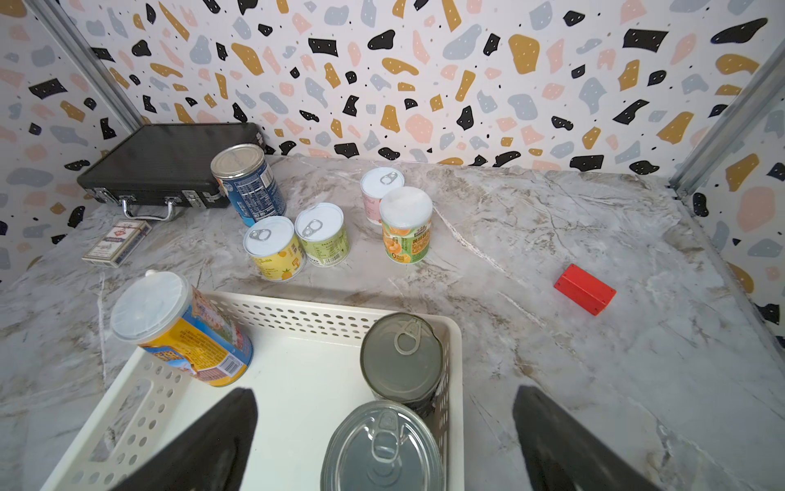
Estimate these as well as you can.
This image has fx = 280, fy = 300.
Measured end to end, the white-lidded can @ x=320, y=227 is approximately 9 centimeters.
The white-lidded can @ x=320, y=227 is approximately 7 centimeters in width.
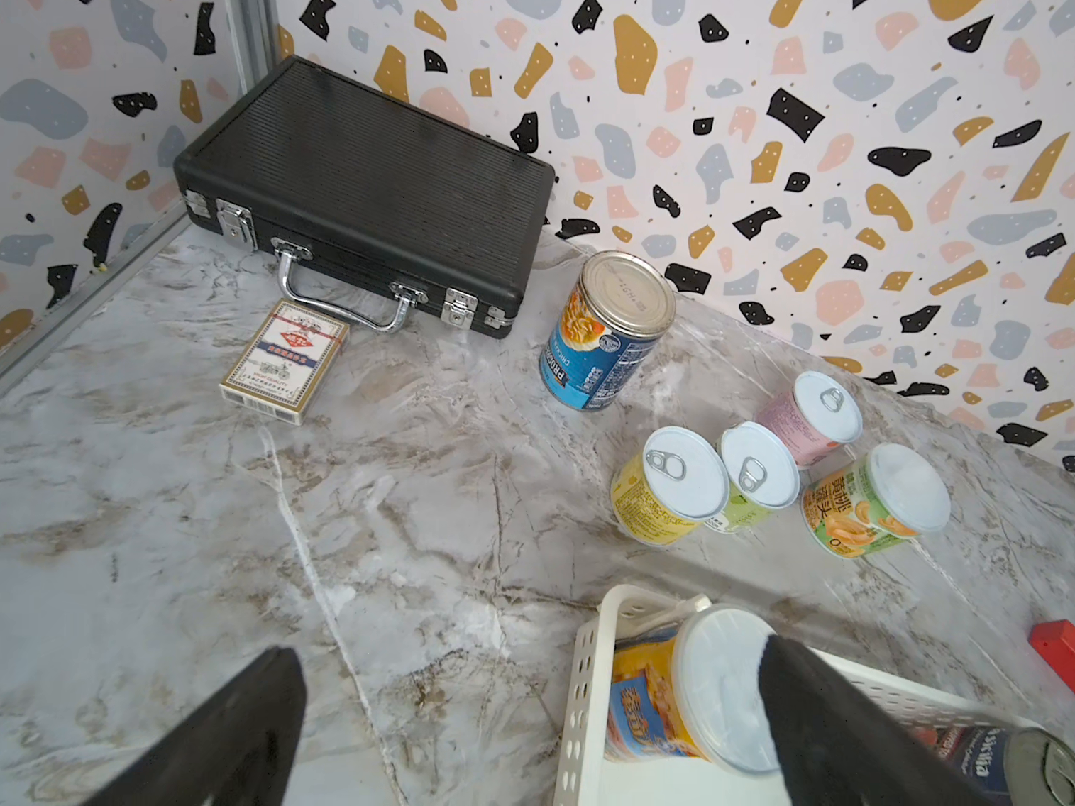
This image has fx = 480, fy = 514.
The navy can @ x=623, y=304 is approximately 8 centimeters in width.
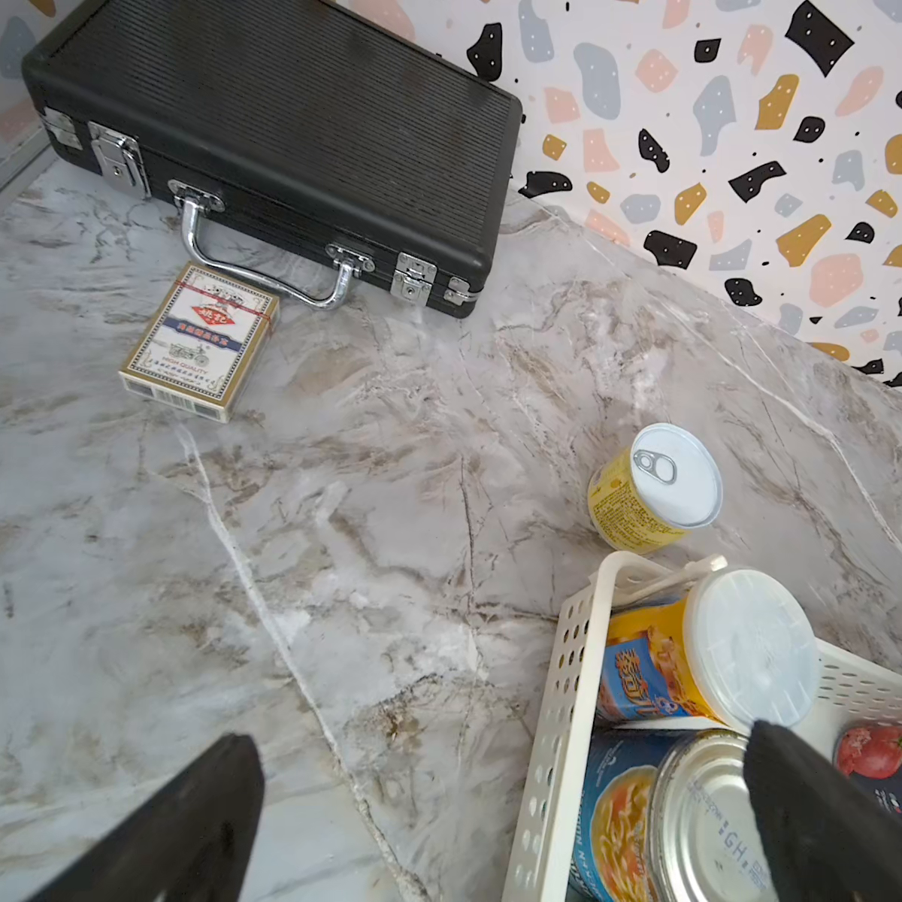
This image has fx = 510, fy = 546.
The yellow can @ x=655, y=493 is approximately 9 centimeters in width.
